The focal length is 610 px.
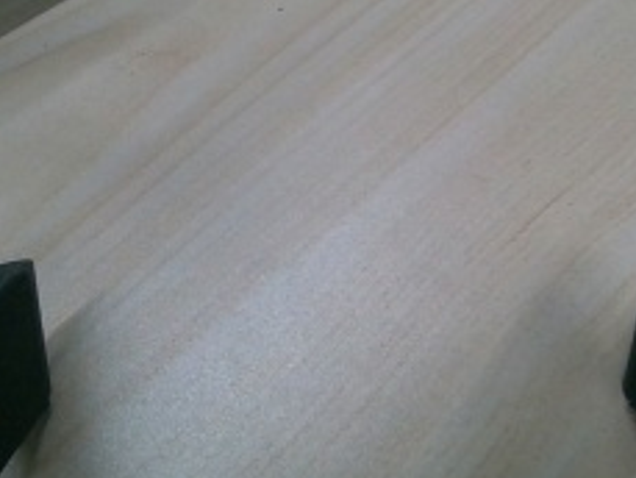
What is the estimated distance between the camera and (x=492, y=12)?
0.167 m

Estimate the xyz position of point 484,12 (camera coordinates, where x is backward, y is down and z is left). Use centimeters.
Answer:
(-16.7, -6.1, -4.5)

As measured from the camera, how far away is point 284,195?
136mm

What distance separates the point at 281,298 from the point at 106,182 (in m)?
0.049

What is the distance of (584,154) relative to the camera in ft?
0.483

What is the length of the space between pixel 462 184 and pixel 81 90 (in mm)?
95

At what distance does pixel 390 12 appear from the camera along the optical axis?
165 mm

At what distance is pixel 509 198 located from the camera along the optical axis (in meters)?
0.141

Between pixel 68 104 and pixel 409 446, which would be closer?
pixel 409 446

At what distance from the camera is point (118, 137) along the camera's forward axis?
14.1 cm

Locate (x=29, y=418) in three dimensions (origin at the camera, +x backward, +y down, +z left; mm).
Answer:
(-84, 26, 42)

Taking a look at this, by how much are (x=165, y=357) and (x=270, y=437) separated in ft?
0.086

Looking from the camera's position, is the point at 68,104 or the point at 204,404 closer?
the point at 204,404

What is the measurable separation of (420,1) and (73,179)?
0.340 feet

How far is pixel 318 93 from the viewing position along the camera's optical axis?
5.93 inches

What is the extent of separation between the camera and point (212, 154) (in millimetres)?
140

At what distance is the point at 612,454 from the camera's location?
0.381 feet

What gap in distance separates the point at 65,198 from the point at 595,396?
0.119 meters

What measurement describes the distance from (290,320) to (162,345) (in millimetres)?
26

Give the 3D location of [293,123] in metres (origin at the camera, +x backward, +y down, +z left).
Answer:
(-0.146, -0.028, 0.006)
